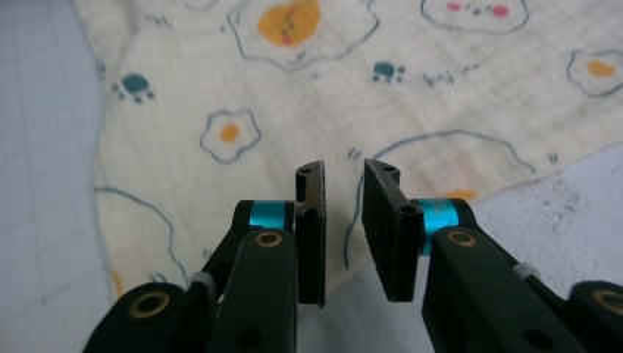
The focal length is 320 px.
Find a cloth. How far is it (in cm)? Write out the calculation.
Pixel: (462, 90)
Edge pixels: (99, 147), (601, 147)
Apparent size = 601 − 99 = 502 px
Actual size ≈ 21.8 cm
Depth = focal length × actual size / apparent size = 320 × 21.8 / 502 = 13.9 cm
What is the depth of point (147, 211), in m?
0.13
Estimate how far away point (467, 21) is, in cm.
16.8
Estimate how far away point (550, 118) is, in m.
0.14
